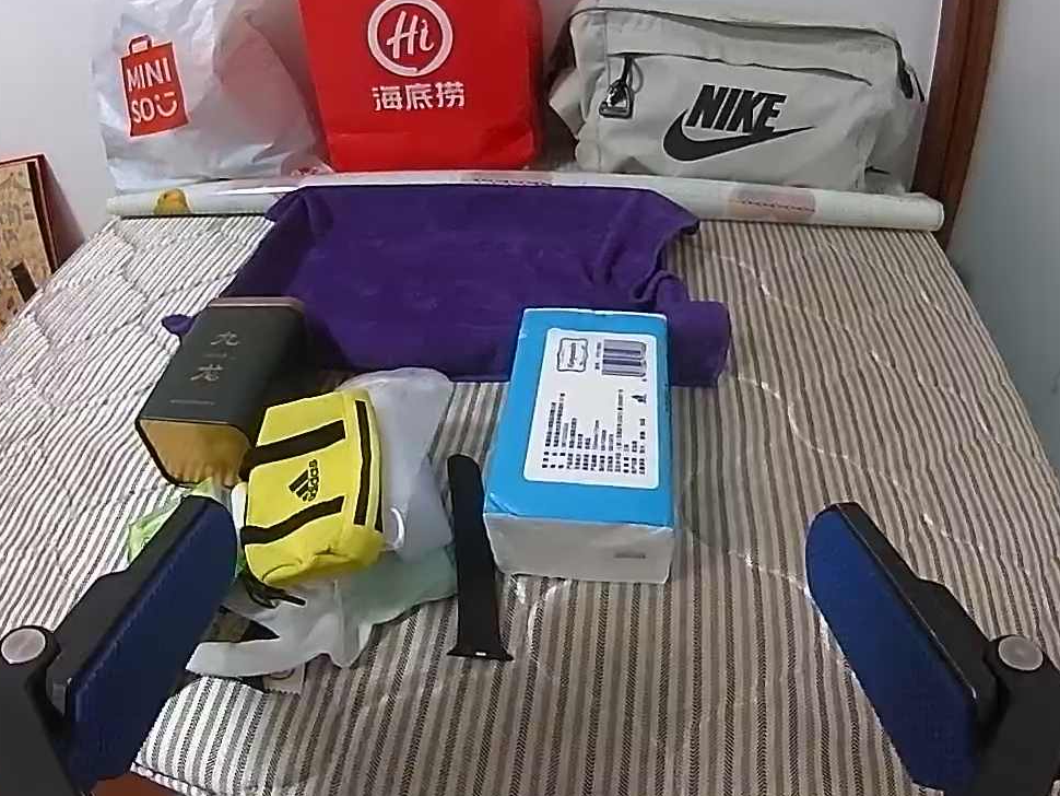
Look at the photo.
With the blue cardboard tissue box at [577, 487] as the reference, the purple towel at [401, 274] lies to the left in the picture.
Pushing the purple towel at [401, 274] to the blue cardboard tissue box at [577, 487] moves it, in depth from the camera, closer
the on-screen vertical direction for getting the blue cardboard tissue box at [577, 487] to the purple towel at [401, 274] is up
